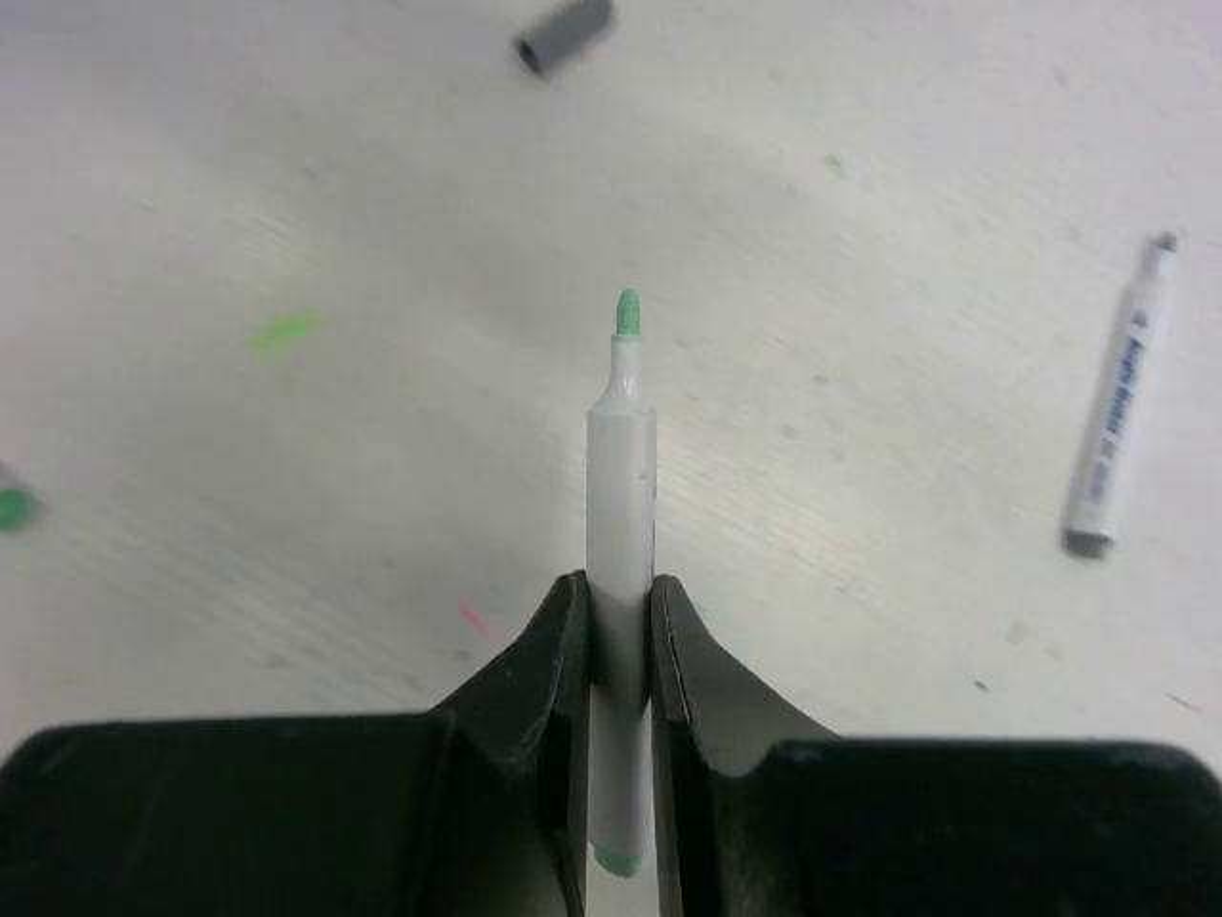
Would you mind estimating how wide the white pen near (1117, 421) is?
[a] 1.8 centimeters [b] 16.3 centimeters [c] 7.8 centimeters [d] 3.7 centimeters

a

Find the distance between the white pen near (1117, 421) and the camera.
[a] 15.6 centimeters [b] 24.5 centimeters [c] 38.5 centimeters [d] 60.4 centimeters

b

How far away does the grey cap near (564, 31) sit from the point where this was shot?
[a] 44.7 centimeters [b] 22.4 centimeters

b

